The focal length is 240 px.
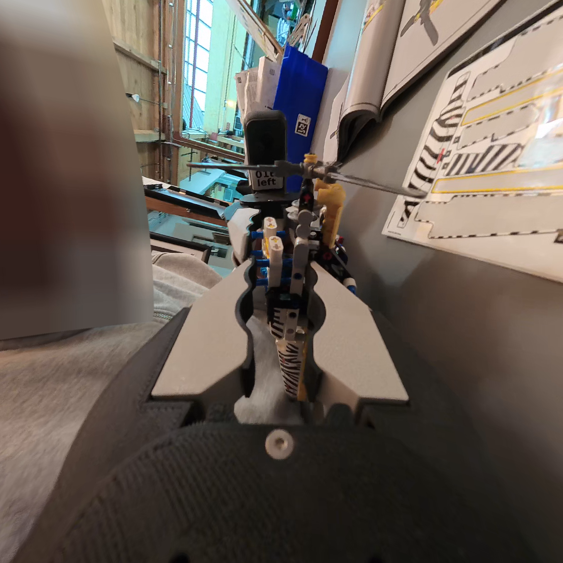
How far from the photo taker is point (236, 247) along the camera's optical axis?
18.0 centimetres

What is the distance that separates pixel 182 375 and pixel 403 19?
0.313 metres

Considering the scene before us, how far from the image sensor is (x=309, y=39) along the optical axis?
33.80 inches

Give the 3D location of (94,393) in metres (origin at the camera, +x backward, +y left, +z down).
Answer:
(-0.193, 0.153, 0.092)

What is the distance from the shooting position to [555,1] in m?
0.096

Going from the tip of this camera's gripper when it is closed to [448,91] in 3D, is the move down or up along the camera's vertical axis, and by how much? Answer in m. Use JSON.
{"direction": "up", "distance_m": 0.103}

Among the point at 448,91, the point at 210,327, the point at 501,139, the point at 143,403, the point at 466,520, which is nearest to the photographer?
the point at 466,520

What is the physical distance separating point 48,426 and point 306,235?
0.722ft

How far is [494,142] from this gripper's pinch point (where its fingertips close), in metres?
0.119

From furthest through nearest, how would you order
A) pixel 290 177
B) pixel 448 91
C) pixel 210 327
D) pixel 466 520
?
pixel 290 177 > pixel 448 91 > pixel 210 327 > pixel 466 520

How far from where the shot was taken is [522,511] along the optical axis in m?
0.075

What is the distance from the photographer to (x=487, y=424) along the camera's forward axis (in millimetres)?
89

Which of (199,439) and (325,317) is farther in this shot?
(325,317)

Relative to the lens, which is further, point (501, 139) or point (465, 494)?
point (501, 139)

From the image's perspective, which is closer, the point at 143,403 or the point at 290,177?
the point at 143,403

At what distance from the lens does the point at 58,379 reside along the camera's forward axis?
0.621 ft

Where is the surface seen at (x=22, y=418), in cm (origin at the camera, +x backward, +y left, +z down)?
(-16.4, 17.9, 9.5)

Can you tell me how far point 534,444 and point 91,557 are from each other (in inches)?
4.61

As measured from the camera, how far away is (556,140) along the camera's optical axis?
8.6cm

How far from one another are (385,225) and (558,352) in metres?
0.124

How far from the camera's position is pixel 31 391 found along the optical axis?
0.587 ft

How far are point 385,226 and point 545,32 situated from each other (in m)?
0.106

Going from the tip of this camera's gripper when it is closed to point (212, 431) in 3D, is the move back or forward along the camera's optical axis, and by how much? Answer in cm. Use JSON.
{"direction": "back", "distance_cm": 10.1}

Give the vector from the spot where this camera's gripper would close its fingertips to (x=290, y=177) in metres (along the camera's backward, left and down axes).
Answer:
(-0.399, -0.022, -0.229)

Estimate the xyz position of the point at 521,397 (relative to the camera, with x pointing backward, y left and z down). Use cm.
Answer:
(-8.1, -8.2, 4.0)

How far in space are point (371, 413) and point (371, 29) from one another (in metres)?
0.314

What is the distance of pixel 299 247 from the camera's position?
12.6 centimetres
